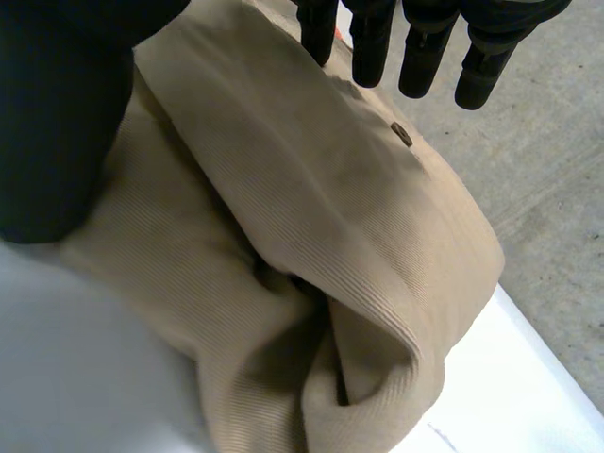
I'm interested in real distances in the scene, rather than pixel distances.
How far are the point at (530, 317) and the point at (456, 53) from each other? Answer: about 53.4 cm
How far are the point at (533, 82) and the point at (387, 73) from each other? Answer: about 31.4 cm
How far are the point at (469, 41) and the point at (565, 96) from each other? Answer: about 22.7 cm
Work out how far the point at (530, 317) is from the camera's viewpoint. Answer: about 58.2 cm
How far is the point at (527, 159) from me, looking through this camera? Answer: about 63.6 cm
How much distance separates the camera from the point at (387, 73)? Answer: about 86.5 cm
